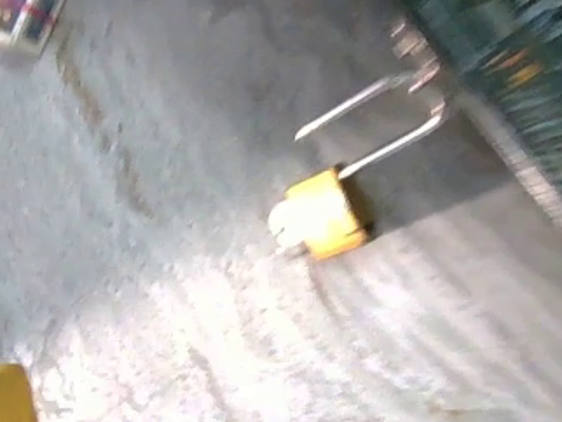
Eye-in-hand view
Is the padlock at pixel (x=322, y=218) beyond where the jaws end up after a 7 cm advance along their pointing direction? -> Yes.
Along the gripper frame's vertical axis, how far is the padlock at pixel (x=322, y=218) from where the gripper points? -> 6.0 cm down.
